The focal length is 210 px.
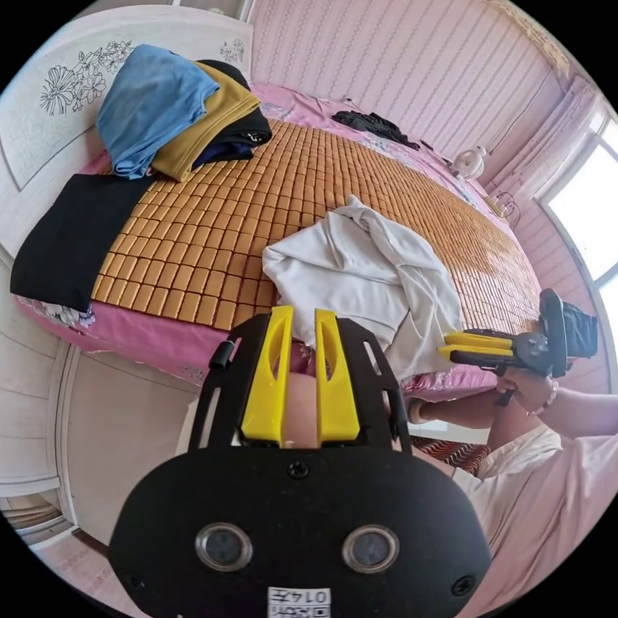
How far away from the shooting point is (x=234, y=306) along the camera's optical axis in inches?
12.66

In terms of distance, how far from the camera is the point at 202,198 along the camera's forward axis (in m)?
0.400

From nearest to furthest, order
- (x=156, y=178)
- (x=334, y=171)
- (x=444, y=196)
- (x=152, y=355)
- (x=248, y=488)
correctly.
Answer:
(x=248, y=488) → (x=152, y=355) → (x=156, y=178) → (x=334, y=171) → (x=444, y=196)

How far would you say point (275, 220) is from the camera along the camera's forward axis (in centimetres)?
42.1

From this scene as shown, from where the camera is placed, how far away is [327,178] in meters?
0.563

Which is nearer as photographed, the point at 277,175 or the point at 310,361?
the point at 310,361

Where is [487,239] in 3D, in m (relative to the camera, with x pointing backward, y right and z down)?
(-0.850, 0.980, -0.374)

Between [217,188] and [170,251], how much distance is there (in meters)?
0.211

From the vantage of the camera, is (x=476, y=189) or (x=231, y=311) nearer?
(x=231, y=311)

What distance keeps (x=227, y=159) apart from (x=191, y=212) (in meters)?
0.251

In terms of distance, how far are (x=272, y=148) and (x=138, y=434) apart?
3.990 feet

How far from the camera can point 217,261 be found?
1.129 ft

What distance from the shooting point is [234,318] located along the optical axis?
1.034 ft

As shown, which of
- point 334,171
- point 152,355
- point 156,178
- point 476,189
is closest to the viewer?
point 152,355

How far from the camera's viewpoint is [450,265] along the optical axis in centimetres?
55.6

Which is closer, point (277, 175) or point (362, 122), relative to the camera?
point (277, 175)

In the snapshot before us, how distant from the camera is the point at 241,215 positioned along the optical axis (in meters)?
0.405

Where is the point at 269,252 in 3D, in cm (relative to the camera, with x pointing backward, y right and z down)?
(-33.5, -6.6, -9.4)

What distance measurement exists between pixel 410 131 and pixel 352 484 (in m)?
2.717

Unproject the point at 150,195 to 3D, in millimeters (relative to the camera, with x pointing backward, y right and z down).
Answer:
(-364, -378, -268)

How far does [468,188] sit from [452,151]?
950 millimetres

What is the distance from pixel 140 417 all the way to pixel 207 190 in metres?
0.886

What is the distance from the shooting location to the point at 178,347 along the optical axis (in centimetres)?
29.7
